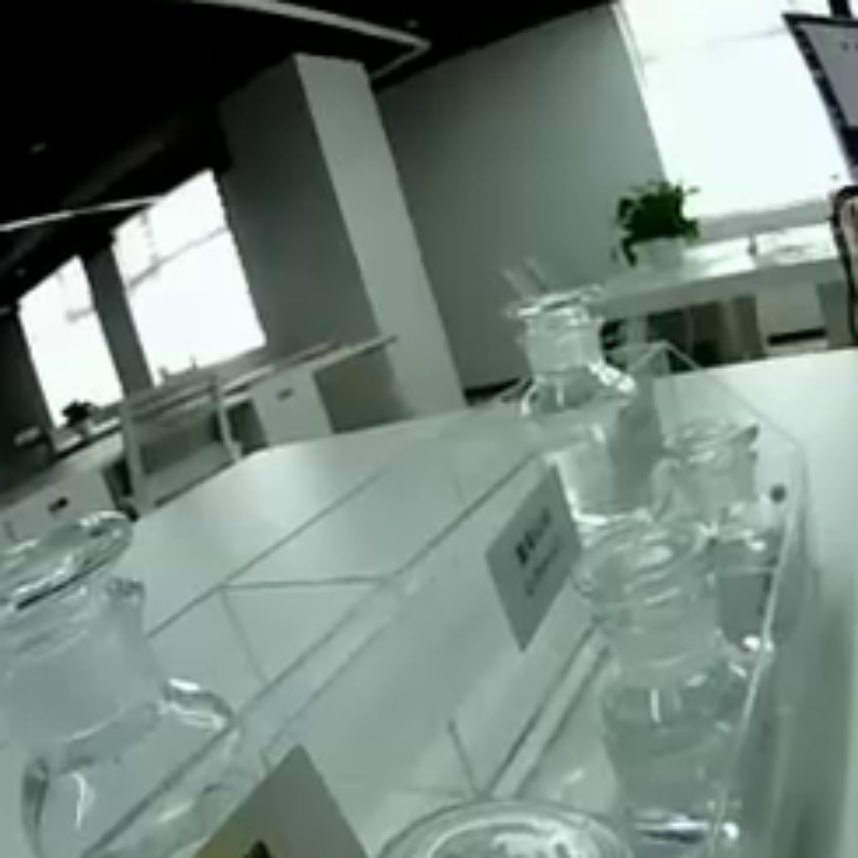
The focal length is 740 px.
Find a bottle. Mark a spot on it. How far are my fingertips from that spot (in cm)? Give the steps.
Where the fingertips would meet: pixel (485, 813), depth ≈ 12.4 cm
Bottle: pixel (597, 425), depth ≈ 26.3 cm
Ahead = object depth - fingertip depth = 26.3 - 12.4 = 13.9 cm
Right of the fingertips ≈ 3.8 cm
Down from the fingertips ≈ -8.7 cm
Straight-line distance = sqrt(ahead^2 + right^2 + down^2) = sqrt(13.9^2 + 3.8^2 + (-8.7)^2) = 16.8 cm
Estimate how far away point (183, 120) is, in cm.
422.9
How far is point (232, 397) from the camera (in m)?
2.816
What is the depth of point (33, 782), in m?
0.092
